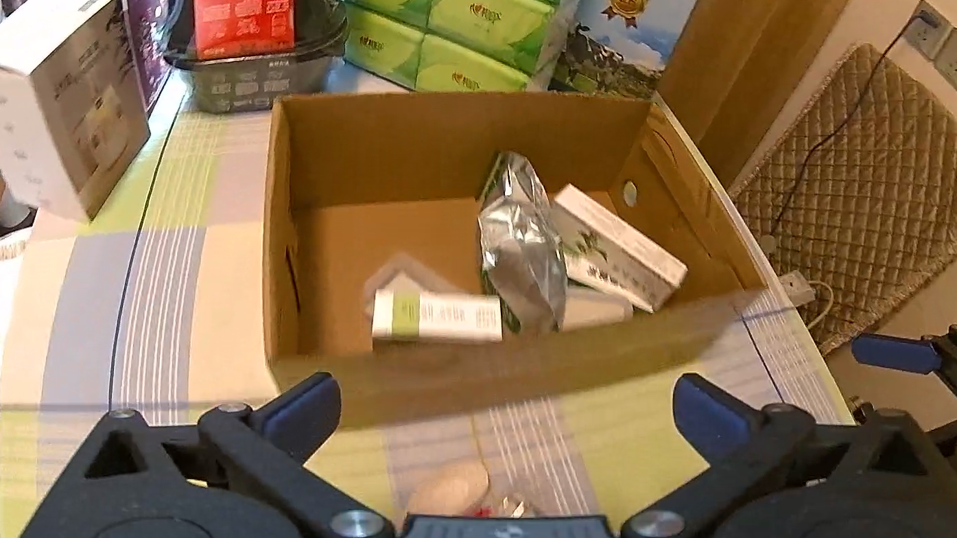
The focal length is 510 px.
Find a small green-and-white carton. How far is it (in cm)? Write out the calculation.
Pixel: (440, 316)
Edges: (373, 314), (502, 317)
Apparent span = √((502 − 373)² + (317 − 314)²) = 129 px
Physical span ≈ 7.1 cm
Distance = focal length × physical span ÷ apparent span = 510 × 7.1 ÷ 129 = 28.1 cm
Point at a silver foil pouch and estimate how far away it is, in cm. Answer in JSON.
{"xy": [522, 246], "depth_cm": 38.7}
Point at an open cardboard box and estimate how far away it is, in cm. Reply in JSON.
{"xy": [450, 373], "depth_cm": 29.2}
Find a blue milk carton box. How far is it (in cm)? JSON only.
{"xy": [621, 30], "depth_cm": 54.4}
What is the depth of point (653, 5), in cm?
50.6
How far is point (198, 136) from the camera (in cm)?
46.8
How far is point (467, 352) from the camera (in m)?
0.269
